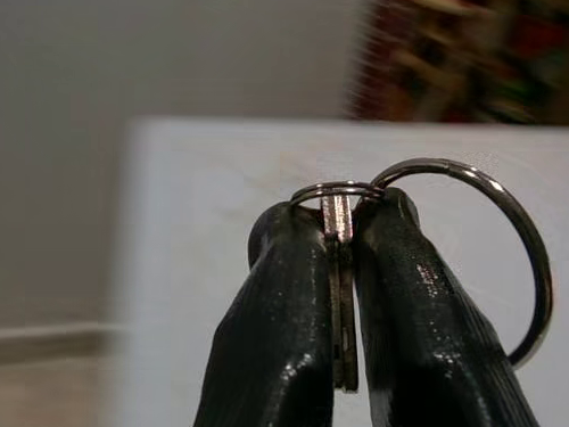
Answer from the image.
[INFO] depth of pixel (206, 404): 61 mm
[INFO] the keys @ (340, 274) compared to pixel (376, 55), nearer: The keys @ (340, 274)
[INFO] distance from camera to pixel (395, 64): 797 mm
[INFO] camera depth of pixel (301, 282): 68 mm
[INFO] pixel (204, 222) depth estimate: 283 mm
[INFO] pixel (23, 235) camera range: 853 mm
